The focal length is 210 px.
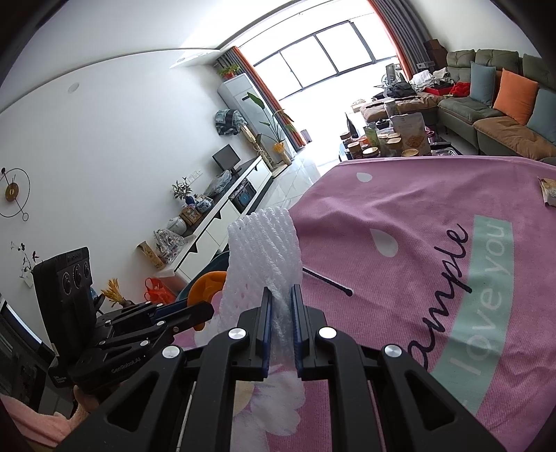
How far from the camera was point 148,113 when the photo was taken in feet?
5.550

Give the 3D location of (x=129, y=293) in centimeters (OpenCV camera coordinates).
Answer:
(-121.1, 42.8, 136.7)

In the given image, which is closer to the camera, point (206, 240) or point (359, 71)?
point (206, 240)

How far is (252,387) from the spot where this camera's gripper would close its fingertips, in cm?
9.0

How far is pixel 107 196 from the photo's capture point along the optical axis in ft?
4.385

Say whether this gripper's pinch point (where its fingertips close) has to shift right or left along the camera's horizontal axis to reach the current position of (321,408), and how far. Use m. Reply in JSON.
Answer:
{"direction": "right", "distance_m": 0.027}

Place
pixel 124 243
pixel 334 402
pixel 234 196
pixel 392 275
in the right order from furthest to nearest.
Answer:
pixel 234 196, pixel 124 243, pixel 392 275, pixel 334 402

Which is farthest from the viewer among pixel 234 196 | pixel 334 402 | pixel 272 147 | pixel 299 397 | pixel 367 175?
pixel 272 147

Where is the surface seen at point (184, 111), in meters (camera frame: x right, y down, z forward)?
(-1.205, -1.631, 2.132)

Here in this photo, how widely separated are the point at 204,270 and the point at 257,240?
1.234 ft

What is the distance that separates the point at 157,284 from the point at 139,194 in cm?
83.5

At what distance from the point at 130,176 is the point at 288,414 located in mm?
2089

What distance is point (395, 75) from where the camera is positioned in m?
1.968

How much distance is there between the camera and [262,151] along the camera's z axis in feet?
9.590

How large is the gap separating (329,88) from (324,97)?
25.5 cm

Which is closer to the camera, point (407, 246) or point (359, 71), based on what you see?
point (407, 246)

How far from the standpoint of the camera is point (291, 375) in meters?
0.140

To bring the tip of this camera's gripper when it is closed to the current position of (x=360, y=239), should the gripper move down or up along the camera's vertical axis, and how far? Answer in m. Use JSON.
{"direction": "up", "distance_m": 0.037}

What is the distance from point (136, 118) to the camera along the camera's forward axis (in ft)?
5.165

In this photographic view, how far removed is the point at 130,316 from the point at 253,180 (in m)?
2.434

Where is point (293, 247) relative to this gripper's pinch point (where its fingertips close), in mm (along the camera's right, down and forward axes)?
(7, -32, 11)

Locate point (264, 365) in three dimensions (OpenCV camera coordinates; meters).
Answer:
(-0.006, 0.046, 0.069)

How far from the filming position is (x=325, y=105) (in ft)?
12.149

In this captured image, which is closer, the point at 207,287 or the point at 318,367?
the point at 318,367

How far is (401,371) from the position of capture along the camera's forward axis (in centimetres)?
5.3

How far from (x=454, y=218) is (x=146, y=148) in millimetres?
2328

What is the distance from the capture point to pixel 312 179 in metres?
2.306
